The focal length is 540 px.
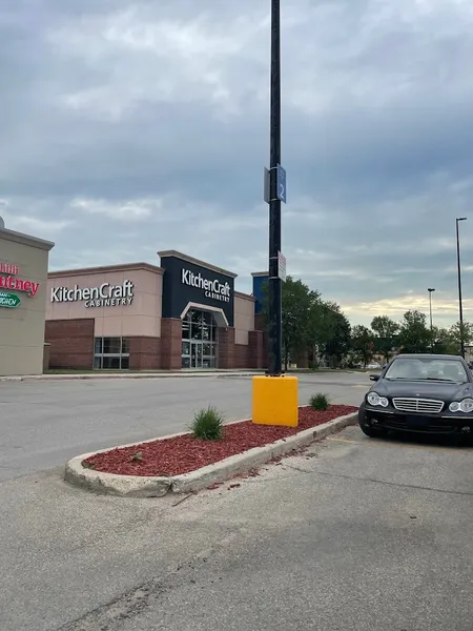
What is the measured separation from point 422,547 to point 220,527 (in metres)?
1.66

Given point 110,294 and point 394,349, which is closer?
point 110,294

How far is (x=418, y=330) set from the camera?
67938 millimetres

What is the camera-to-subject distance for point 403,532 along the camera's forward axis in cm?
461

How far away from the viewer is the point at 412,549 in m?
4.23

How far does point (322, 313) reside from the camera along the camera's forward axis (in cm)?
5091

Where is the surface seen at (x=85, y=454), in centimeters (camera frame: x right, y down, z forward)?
(-187, 173, 664)

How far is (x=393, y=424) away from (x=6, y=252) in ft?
73.4

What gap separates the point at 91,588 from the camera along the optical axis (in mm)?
3500

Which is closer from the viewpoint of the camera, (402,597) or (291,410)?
(402,597)

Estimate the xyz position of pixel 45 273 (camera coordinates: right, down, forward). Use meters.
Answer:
(-9.90, -2.15, 27.80)

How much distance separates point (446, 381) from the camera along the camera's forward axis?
30.9 feet

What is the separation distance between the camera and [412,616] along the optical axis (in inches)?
125

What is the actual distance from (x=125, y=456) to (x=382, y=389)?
4.61 meters

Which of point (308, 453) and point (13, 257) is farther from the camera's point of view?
point (13, 257)

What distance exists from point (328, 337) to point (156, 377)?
26649 mm

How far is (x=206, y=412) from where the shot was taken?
8.18 m

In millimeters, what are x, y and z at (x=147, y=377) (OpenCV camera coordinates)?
(-5097, 3529, 30734)

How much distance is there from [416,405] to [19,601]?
6704 mm

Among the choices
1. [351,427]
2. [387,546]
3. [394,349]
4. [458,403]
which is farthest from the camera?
[394,349]

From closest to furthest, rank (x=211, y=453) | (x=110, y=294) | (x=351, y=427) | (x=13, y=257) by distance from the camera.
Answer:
1. (x=211, y=453)
2. (x=351, y=427)
3. (x=13, y=257)
4. (x=110, y=294)

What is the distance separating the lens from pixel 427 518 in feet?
16.4

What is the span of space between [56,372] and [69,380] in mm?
6808
